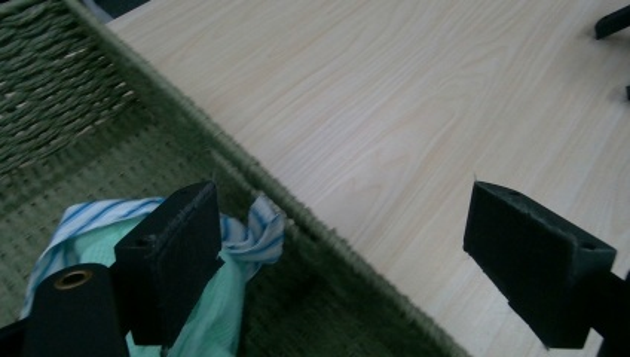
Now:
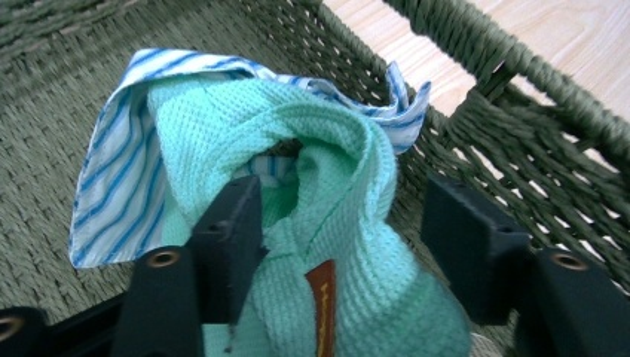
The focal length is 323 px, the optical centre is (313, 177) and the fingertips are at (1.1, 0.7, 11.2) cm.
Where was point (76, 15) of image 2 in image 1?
[32, 153]
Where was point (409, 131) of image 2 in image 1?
[271, 250]
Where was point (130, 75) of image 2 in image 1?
[58, 234]
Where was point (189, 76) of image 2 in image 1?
[106, 226]
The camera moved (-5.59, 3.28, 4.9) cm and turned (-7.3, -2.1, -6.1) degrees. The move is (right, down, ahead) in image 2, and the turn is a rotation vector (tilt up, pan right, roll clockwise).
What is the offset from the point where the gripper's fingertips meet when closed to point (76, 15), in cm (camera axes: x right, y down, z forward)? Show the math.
Same point in image 1: (32, 153)
Lens distortion: small
Corrected for the turn = (32, 153) rotated by (7.3, 2.1, 6.1) degrees = (52, 83)
Shift in y = 83 - 15 = 68 px
Pixels from centre = 83 - 177 = -94 px
Depth = (focal length * move down - pixels from centre * move ahead) / shift = (323 * 3.28 - (-94) * 4.9) / 68 = (1059.44 - (-460.6)) / 68 = 1520.04 / 68 = 22.4 cm
Right of the camera ~ -16.6 cm
Down from the camera ~ -11.4 cm
From the fingertips = (right, down, depth) - fingertips = (-16.6, -11.4, 22.4) - (1.1, 0.7, 11.2) = (-17.7, -12.1, 11.2) cm
Between the fingers? no
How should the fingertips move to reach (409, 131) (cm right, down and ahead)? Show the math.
Same point in image 1: (271, 250)
Lens distortion: small
Corrected for the turn = (271, 250) rotated by (7.3, 2.1, 6.1) degrees = (279, 203)
Shift in x = 279 - 409 = -130 px
Pixels from centre = 279 - 313 = -34 px
Depth = (focal length * move right - pixels from centre * move ahead) / shift = (323 * (-5.59) - (-34) * 4.9) / (-130) = (-1805.57 - (-166.6)) / (-130) = -1638.97 / (-130) = 12.6 cm
Right of the camera = (x - centre x) * depth / focal length = (409 - 313) * 12.6 / 323 = 3.7 cm
Down from the camera = (y - centre y) * depth / focal length = (131 - 177) * 12.6 / 323 = -1.8 cm
From the fingertips = (right, down, depth) - fingertips = (3.7, -1.8, 12.6) - (1.1, 0.7, 11.2) = (2.6, -2.5, 1.4) cm
Between the fingers? no
